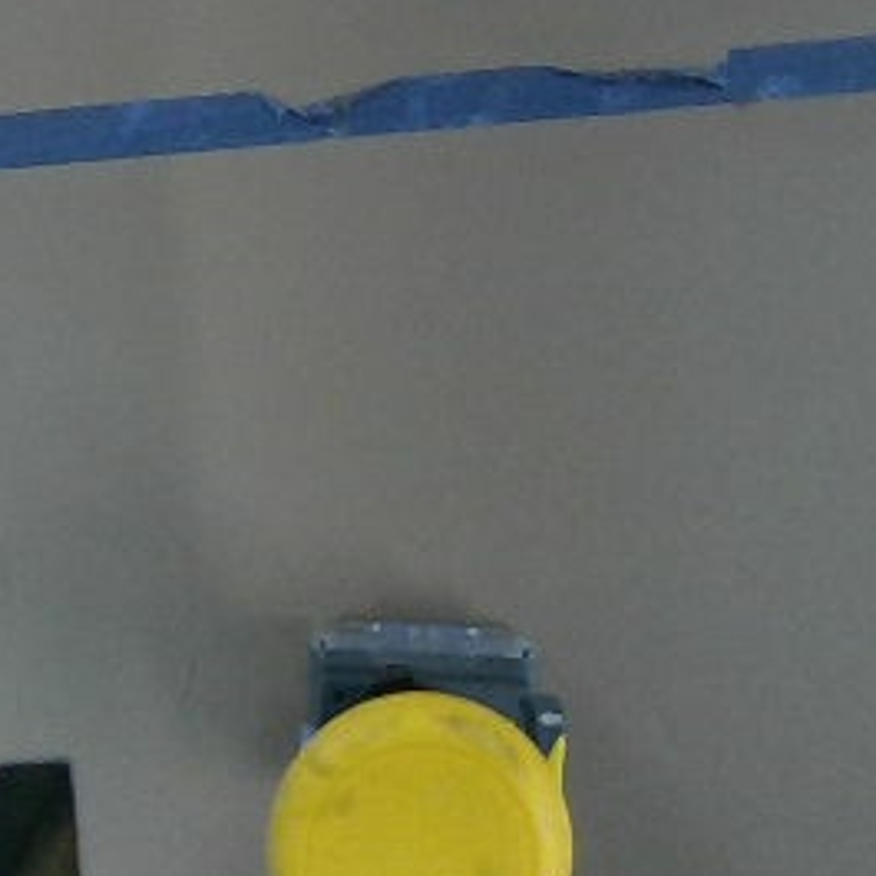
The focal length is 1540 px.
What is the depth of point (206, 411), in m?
0.271
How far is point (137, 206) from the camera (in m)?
0.273
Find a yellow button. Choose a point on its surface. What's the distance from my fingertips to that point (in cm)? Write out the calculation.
Where the fingertips would meet: pixel (533, 788), depth ~ 16.0 cm
Yellow button: pixel (424, 837), depth ~ 19.2 cm
Ahead = object depth - fingertip depth = 19.2 - 16.0 = 3.2 cm
Right of the fingertips ~ -1.1 cm
Down from the fingertips ~ 1.8 cm
Straight-line distance = sqrt(ahead**2 + right**2 + down**2) = sqrt(3.2**2 + (-1.1)**2 + 1.8**2) = 3.8 cm
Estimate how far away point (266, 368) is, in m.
0.272
